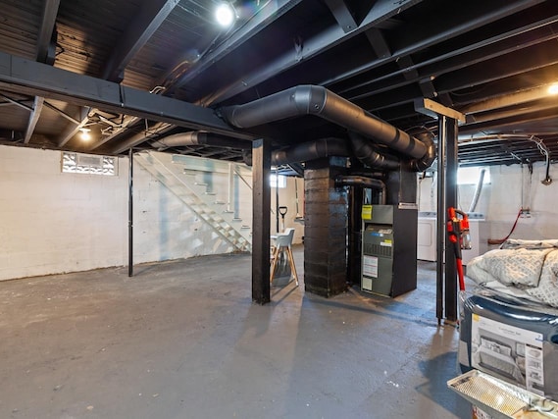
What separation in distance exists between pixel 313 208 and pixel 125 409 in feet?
9.33

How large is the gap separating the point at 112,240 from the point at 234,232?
2544mm

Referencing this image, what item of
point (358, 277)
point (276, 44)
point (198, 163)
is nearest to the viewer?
point (276, 44)

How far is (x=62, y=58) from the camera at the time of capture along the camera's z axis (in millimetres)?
2302

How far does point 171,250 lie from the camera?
20.1 ft

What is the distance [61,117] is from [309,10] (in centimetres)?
387

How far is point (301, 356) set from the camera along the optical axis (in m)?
2.26

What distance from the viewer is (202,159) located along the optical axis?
6490 mm

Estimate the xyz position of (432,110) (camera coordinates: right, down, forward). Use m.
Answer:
(1.49, -0.96, 2.76)

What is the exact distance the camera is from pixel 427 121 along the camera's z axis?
3.65 metres

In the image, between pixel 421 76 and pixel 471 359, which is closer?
pixel 471 359

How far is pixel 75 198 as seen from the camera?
199 inches

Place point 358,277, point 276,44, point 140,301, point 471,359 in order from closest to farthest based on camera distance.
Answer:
point 471,359
point 276,44
point 140,301
point 358,277

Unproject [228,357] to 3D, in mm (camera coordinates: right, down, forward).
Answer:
(-400, 1161, 2244)

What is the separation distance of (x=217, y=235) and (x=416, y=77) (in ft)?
17.9

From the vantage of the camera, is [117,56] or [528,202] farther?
[528,202]

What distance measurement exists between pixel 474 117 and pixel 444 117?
70cm

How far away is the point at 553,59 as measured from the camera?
1998 mm

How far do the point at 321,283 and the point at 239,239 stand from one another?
3583mm

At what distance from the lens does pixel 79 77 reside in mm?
2190

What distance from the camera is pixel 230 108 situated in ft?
9.34

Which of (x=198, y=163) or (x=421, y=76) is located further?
(x=198, y=163)

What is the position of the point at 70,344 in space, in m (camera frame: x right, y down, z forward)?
(-1.78, 1.15, 2.44)
